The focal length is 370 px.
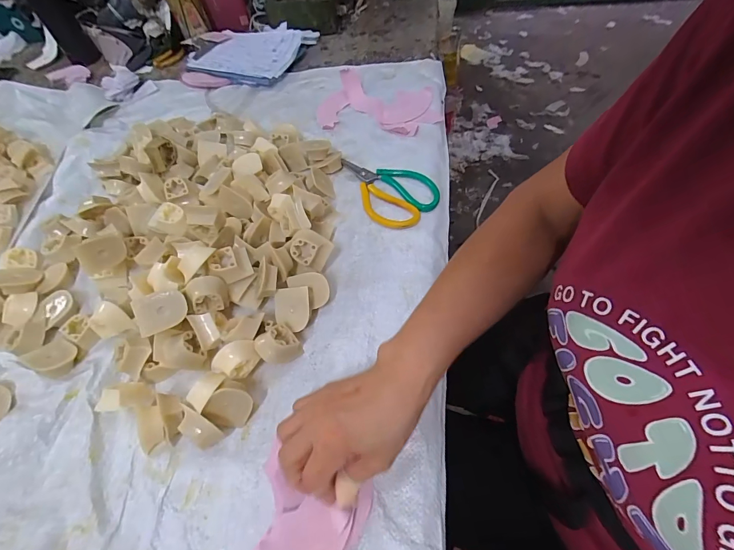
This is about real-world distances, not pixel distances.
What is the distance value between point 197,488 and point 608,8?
112.85 inches

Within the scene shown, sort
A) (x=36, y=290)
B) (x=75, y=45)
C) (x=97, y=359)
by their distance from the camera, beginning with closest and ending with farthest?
1. (x=97, y=359)
2. (x=36, y=290)
3. (x=75, y=45)

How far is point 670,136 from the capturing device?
19.9cm

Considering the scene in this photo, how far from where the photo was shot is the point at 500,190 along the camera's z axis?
4.734 feet

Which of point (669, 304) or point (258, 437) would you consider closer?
point (669, 304)

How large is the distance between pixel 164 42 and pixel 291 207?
69.2 cm

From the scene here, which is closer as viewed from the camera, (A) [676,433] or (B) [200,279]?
(A) [676,433]

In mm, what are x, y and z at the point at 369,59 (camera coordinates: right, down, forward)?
(5, -437, 745)

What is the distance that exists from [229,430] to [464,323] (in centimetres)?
25.4

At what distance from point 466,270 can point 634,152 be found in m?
0.144

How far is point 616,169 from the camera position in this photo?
23.6 centimetres

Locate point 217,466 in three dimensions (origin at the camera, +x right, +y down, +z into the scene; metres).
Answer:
(-0.144, 0.184, 0.353)

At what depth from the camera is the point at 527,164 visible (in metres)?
1.503

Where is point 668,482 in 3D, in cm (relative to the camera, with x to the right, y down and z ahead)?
(13.9, 9.6, 16.9)

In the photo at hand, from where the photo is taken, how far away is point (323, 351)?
1.336 feet

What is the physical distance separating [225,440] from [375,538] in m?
0.168

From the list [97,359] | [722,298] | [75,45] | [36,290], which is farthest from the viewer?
[75,45]

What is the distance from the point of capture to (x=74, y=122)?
0.689m

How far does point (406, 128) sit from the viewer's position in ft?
1.953

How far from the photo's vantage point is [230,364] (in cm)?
35.8

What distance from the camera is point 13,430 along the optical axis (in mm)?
366

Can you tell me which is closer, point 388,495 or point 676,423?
point 676,423

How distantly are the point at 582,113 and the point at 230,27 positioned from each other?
154.3 cm
